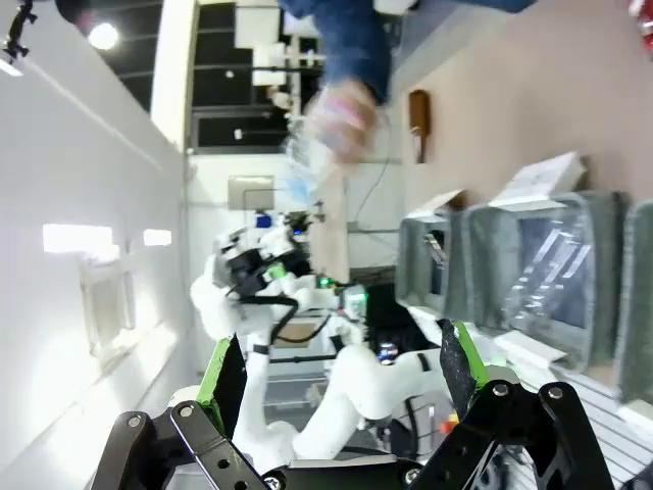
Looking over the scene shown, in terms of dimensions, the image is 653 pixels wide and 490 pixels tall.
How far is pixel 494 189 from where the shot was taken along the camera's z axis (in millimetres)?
668

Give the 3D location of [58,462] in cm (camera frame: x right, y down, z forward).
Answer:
(-149.5, 117.6, 144.5)

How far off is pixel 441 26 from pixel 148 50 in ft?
14.938

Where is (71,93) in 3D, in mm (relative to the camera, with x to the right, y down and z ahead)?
(-1820, -1130, 2053)

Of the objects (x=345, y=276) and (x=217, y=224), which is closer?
(x=345, y=276)

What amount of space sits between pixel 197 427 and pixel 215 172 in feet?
19.225

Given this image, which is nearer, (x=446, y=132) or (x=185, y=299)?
(x=446, y=132)

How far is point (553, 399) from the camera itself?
0.292 ft

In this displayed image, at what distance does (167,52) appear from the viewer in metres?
4.916

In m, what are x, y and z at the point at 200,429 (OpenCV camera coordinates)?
(-0.035, 0.049, 0.092)

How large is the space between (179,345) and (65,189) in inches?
110.61

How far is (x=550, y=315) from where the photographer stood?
1.690 feet

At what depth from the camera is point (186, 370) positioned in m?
4.499

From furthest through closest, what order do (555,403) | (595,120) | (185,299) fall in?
(185,299) > (595,120) > (555,403)

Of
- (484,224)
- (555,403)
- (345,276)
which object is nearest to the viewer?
(555,403)

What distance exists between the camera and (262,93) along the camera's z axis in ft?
18.206

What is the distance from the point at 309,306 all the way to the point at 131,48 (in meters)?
5.206

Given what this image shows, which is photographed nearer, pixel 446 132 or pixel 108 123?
pixel 446 132

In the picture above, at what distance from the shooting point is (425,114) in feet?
2.918

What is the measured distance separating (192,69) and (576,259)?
20.315ft

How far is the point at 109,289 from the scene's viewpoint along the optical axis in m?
2.654

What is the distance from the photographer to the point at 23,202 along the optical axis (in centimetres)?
156.6

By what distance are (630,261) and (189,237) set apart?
5.746 meters
